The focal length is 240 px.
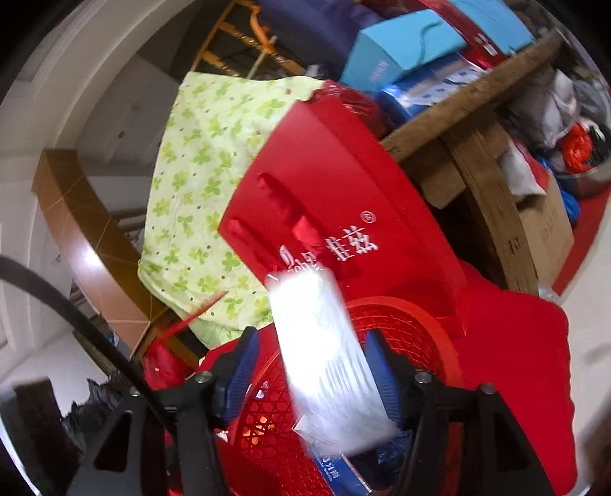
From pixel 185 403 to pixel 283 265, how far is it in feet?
1.113

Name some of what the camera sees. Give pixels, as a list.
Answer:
- white packet [328, 362]

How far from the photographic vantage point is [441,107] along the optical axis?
0.264 meters

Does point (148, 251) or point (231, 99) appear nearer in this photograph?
point (231, 99)

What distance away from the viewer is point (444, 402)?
0.062m

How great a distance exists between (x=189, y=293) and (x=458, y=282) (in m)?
1.280

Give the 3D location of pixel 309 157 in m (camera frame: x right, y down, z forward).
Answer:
(0.000, -0.113, 0.219)

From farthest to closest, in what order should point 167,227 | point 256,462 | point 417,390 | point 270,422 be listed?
point 167,227
point 270,422
point 256,462
point 417,390

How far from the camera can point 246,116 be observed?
2.122 ft

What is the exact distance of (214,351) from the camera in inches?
36.51

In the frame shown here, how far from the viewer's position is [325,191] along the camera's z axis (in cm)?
24.0

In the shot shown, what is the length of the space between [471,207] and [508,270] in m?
0.173

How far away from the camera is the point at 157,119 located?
2188 mm

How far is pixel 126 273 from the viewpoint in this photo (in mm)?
1157

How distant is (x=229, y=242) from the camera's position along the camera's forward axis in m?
0.462

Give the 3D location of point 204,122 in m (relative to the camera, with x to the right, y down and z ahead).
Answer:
(-0.504, -0.702, 0.882)

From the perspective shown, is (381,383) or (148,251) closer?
(381,383)

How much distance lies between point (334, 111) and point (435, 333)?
8.79 inches
